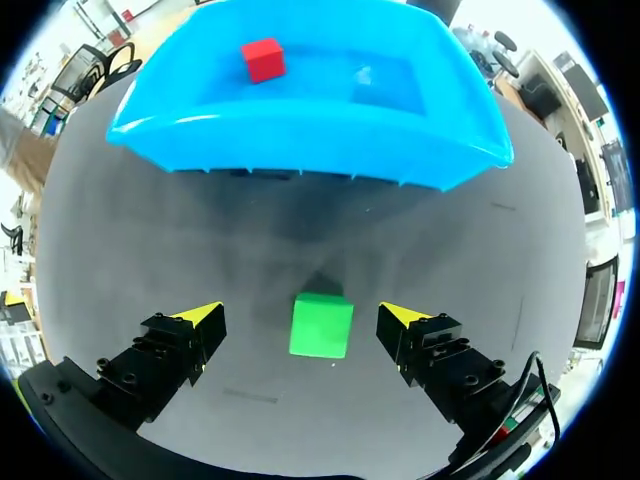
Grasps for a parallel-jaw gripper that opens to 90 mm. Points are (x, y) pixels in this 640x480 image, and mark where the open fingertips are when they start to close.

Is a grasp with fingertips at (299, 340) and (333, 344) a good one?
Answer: No

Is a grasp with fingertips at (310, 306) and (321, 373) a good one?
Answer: No

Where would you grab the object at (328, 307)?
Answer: [[277, 313], [363, 323]]

